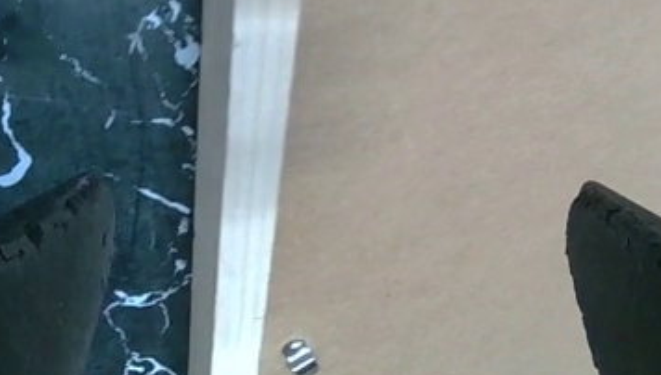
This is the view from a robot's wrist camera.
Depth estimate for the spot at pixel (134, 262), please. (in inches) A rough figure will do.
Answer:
9
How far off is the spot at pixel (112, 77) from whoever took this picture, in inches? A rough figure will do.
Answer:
7
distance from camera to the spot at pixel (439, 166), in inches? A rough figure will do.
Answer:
9
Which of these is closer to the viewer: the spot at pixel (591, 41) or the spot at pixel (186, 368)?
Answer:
spot at pixel (591, 41)
